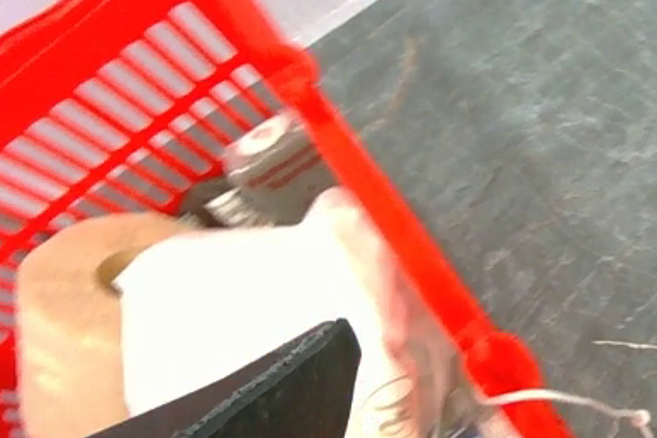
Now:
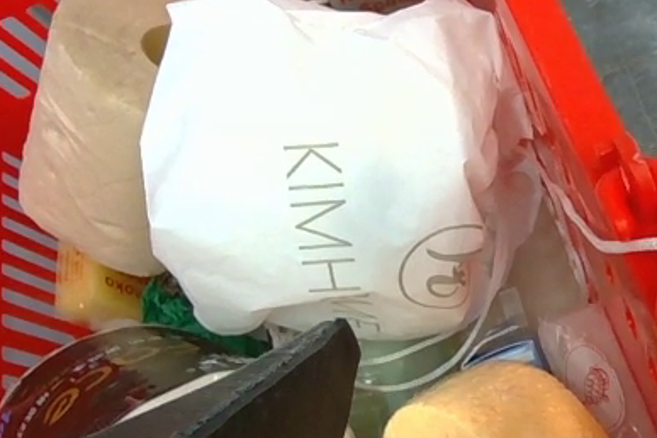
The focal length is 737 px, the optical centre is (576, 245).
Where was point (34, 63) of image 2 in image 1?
[5, 312]
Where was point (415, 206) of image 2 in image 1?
hidden
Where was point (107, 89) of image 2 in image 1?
[80, 332]
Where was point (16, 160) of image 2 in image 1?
[11, 395]
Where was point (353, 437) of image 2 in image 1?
out of view
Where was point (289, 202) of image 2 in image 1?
hidden
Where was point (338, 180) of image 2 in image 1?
hidden
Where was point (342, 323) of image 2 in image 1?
on the gripper
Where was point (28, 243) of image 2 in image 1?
out of view
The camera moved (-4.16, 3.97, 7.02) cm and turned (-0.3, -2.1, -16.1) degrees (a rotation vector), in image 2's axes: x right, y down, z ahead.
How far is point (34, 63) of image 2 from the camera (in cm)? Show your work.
In image 1: (5, 312)
Lens distortion: too large to triangulate
Depth by eye ≈ 38.6 cm
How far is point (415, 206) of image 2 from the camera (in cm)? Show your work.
In image 1: hidden, so can't triangulate
Depth by eye ≈ 23.5 cm
